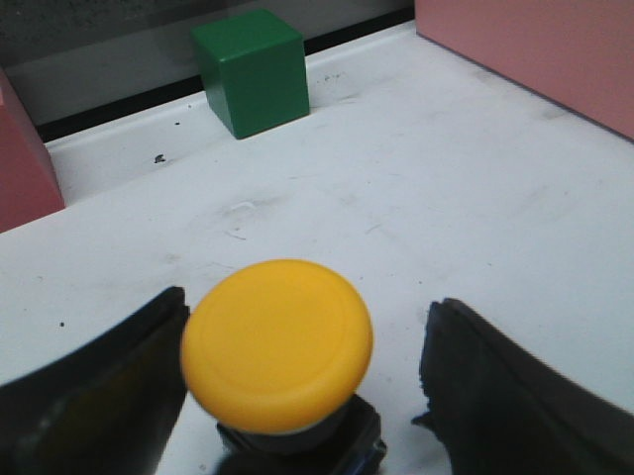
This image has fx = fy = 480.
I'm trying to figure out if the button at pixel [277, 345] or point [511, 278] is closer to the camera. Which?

The button at pixel [277, 345] is nearer the lens.

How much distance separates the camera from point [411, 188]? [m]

That's 0.239 m.

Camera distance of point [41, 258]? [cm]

I'd say 22.2 cm.

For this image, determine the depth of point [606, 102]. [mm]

About 246 mm.

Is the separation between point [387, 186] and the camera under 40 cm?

yes

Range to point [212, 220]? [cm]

I'd say 23.3 cm.

